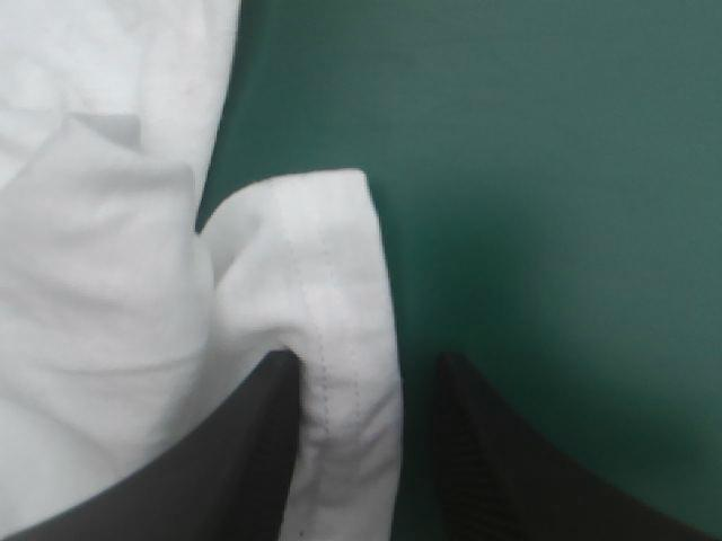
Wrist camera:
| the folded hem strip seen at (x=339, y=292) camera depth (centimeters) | 11.4 |
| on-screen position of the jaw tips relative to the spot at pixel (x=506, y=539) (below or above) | above |
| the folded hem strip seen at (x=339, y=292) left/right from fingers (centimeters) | left: 0.6 |
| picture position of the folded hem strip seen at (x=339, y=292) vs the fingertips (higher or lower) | higher |
